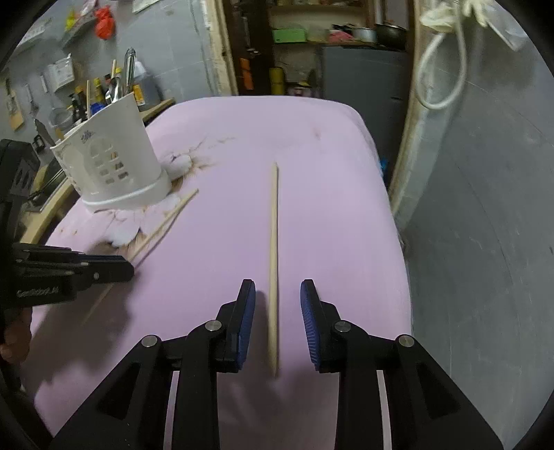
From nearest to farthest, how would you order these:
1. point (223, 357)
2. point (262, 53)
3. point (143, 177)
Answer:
point (223, 357) → point (143, 177) → point (262, 53)

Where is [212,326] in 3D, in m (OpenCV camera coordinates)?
(-0.026, 0.039, 0.078)

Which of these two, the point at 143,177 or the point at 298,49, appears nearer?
the point at 143,177

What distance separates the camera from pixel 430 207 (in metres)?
0.715

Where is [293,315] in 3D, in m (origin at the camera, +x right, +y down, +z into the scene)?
(0.011, 0.052, 0.124)

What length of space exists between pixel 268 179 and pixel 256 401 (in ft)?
0.634

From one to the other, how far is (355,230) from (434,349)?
0.758 meters

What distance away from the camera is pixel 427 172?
70.9 centimetres

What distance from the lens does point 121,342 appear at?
4.59 inches

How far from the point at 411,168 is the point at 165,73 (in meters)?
1.075

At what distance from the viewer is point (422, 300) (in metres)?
0.699

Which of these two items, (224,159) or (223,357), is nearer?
(223,357)

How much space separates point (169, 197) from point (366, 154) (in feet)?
0.800

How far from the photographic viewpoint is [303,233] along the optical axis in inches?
6.33

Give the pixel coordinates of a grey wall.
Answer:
[485,242]

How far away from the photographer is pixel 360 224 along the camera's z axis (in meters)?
0.159

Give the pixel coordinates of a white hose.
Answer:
[462,57]

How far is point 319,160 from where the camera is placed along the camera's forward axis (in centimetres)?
22.6

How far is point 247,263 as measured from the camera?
0.152 meters
